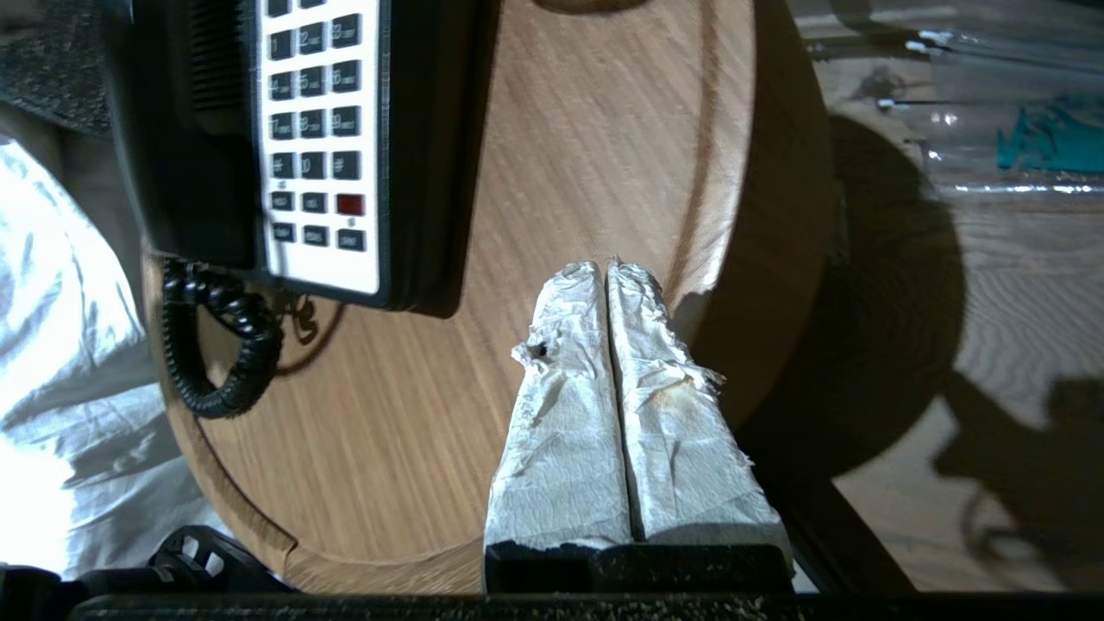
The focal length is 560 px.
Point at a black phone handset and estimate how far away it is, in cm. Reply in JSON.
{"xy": [285, 100], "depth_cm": 20.9}
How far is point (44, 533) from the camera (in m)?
0.545
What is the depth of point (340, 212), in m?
0.199
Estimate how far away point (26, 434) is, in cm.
48.9
